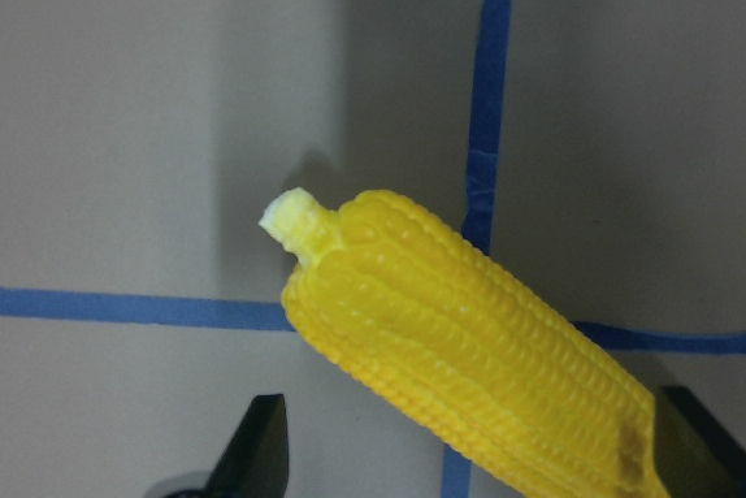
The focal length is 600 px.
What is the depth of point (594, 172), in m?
0.205
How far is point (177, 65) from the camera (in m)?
0.196
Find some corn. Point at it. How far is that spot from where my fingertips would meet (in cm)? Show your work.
Where the fingertips would meet: at (466, 404), depth ≈ 16.0 cm
Corn: at (468, 342), depth ≈ 16.5 cm
Forward = object depth - fingertip depth = 16.5 - 16.0 = 0.5 cm
Right of the fingertips ≈ 0.1 cm
Down from the fingertips ≈ -1.5 cm
Distance = √(forward² + right² + down²) = √(0.5² + 0.1² + (-1.5)²) = 1.6 cm
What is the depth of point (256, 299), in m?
0.208
